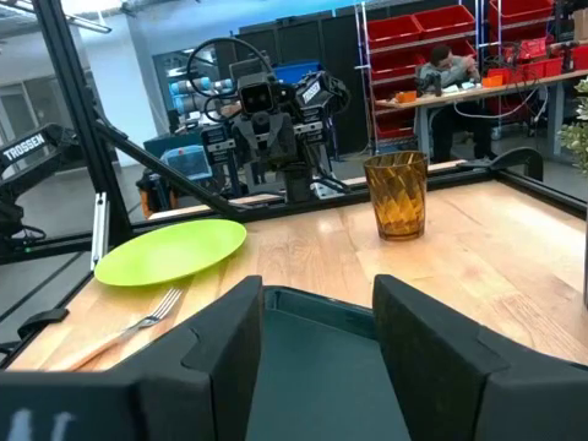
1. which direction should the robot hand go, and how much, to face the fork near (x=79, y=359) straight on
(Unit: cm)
21.1 left / 21.5 down
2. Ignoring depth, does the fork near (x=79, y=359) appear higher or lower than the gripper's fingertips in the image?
lower
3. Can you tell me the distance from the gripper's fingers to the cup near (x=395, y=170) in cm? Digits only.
42.3
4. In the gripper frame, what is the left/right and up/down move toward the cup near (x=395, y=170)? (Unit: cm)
13.9 right / 6.0 down
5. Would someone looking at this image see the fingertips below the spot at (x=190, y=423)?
no
